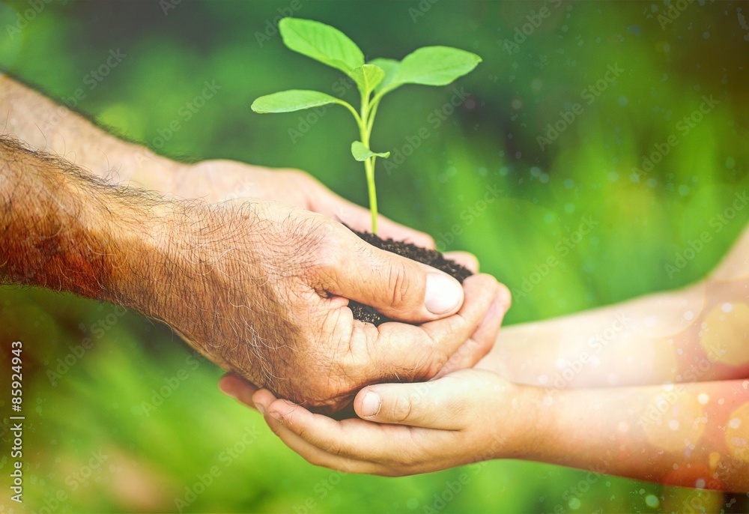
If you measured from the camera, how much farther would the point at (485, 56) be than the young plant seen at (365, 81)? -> roughly 4.6 cm
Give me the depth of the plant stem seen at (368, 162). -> roughly 27.1 cm
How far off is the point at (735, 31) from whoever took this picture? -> roughly 31.1 cm
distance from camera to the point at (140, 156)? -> roughly 29.9 cm
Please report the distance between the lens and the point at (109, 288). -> roughly 27.0 cm
